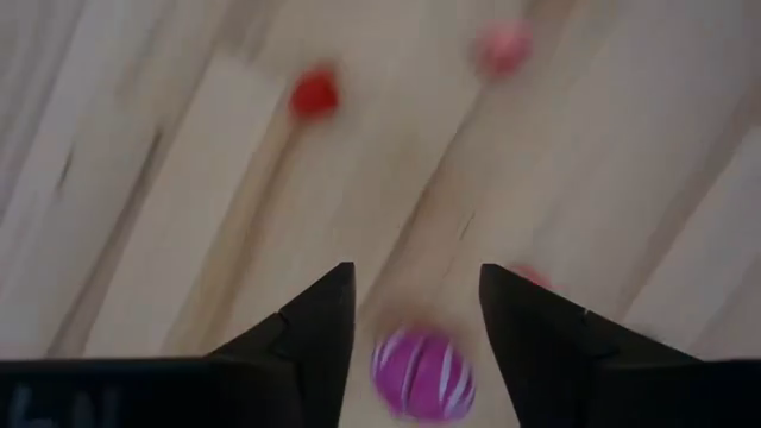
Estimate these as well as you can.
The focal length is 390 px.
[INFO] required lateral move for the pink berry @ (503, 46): Right.
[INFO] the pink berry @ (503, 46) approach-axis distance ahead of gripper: 11.9 centimeters.
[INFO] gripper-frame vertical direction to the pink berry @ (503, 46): Up.
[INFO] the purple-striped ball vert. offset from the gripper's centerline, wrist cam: Down 7.9 centimeters.
